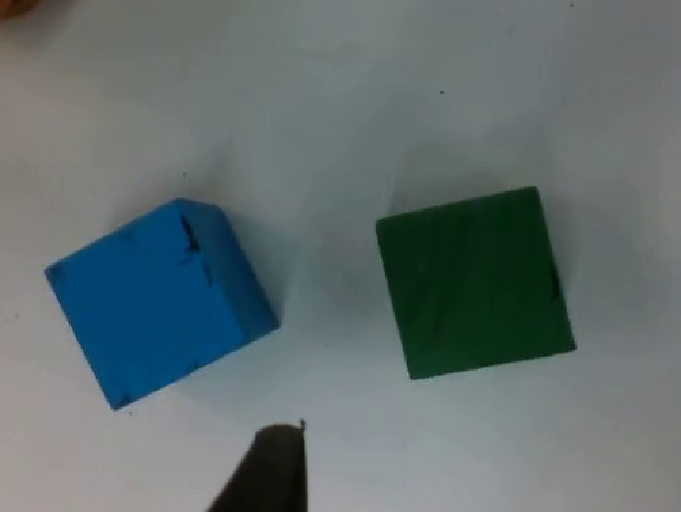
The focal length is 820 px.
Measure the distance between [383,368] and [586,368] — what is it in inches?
2.75

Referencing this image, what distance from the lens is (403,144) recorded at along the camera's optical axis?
0.294m

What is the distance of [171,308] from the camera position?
0.830 ft

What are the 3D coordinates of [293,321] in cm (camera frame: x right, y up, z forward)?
(-1.7, -2.4, 29.8)

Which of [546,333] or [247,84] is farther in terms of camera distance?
[247,84]

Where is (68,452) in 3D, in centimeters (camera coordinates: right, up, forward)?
(-10.1, -7.3, 30.8)

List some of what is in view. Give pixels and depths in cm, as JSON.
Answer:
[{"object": "green cube", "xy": [475, 283], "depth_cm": 23.9}, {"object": "blue cube", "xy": [162, 303], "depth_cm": 25.3}]

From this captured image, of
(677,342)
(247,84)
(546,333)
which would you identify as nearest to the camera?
(546,333)

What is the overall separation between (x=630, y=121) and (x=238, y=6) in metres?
0.144

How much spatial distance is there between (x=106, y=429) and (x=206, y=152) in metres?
0.109

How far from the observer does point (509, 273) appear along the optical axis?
0.781 feet

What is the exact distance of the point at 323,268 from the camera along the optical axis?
297mm

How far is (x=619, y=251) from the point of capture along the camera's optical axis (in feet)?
0.930

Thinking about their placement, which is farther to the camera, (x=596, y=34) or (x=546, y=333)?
(x=596, y=34)

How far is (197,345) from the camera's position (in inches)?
9.91

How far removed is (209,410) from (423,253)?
11.0 cm

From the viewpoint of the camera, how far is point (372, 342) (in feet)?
0.965

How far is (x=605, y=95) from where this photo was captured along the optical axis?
28.5 centimetres
